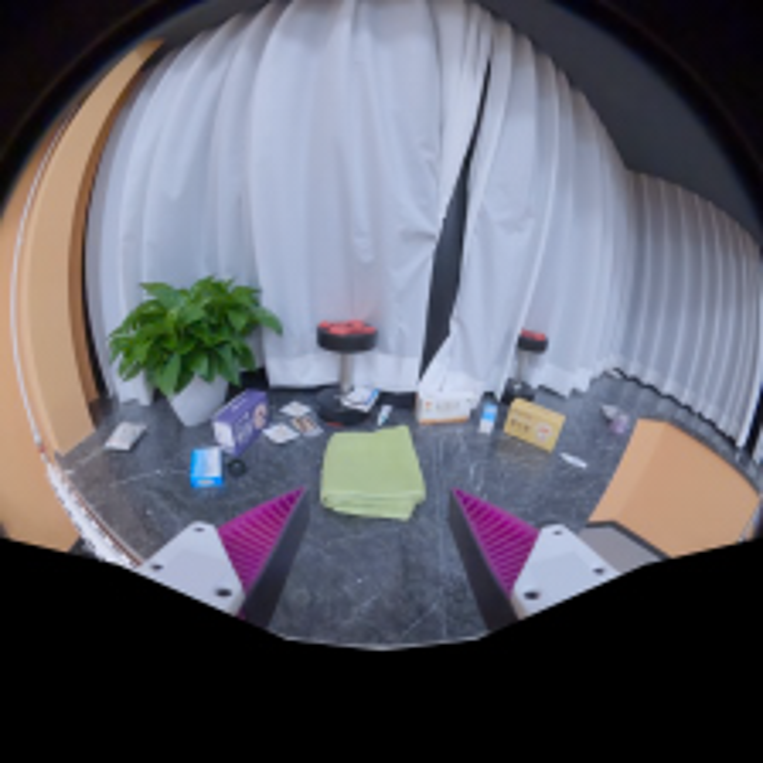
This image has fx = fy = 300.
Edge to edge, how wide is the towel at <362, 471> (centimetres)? The towel at <362, 471> has a width of 19.4cm.
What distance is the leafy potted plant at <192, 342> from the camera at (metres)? In camera coordinates, the leafy potted plant at <192, 342> has a depth of 0.557m.
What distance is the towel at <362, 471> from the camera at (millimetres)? The towel at <362, 471> sits 581mm from the camera.
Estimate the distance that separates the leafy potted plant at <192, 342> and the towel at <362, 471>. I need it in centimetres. A straight line from the leafy potted plant at <192, 342> to the towel at <362, 471> would be 46.4cm long.
